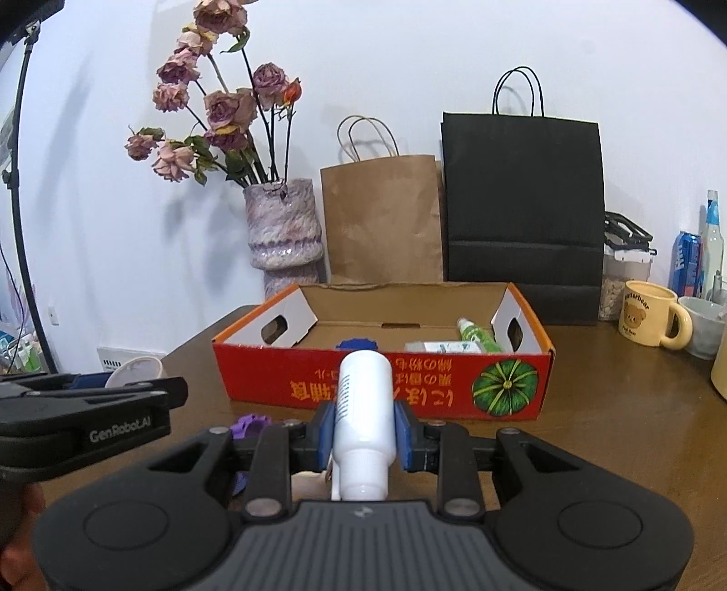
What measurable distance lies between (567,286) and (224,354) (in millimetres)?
486

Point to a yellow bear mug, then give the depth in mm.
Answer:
[654,320], 357 mm

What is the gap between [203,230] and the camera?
0.70 meters

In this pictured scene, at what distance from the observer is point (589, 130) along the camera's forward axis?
14.17 inches

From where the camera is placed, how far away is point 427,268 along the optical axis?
54.2 cm

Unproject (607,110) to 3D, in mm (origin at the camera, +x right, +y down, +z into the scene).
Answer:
(457, -412, 411)

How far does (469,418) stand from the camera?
0.29 meters

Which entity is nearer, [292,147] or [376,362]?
[376,362]

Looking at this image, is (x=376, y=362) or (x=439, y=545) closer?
(x=439, y=545)

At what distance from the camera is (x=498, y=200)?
0.45m

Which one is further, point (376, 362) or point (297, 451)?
point (376, 362)

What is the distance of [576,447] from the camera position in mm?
236

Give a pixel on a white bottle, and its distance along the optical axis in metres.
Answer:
[363, 409], 0.134 metres

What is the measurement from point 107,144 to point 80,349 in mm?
840

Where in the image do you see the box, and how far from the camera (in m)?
[431,393], 0.290 m

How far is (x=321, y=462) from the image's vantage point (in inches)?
3.71

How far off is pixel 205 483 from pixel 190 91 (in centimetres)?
85.7

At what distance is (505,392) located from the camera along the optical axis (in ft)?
0.90

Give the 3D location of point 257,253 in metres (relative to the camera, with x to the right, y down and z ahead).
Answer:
(-0.184, -0.127, 0.548)

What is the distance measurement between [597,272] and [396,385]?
39.0 cm
